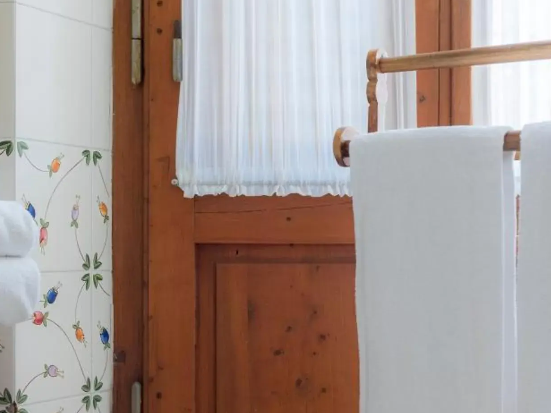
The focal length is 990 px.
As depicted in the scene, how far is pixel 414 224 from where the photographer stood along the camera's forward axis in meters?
1.37

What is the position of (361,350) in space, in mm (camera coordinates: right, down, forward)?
(123, 207, 1413)

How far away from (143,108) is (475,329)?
0.78 m

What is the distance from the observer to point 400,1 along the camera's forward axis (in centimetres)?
177

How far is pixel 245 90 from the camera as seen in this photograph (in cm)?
176

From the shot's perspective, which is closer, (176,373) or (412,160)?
(412,160)

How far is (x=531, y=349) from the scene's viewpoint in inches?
50.2

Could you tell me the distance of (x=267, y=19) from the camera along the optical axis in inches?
69.5

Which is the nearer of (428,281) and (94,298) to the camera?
(428,281)

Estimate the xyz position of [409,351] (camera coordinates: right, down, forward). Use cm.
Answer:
(18, 20, 136)

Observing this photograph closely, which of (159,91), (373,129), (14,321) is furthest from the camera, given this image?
(159,91)

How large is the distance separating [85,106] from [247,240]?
0.37 m

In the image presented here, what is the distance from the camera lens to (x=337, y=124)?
1.76 meters

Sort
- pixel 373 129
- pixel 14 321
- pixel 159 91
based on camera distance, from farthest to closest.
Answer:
pixel 159 91 > pixel 373 129 > pixel 14 321

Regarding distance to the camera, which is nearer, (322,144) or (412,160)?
(412,160)

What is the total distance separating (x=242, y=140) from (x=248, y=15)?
218mm

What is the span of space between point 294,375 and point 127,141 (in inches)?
20.6

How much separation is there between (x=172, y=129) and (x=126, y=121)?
0.30 feet

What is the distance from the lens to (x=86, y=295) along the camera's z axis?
1.71m

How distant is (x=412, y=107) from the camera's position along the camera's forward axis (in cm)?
176

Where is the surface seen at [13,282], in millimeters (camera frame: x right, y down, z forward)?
(-335, 97, 1238)

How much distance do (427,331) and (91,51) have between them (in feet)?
2.62

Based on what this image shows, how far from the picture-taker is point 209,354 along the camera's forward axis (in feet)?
5.84
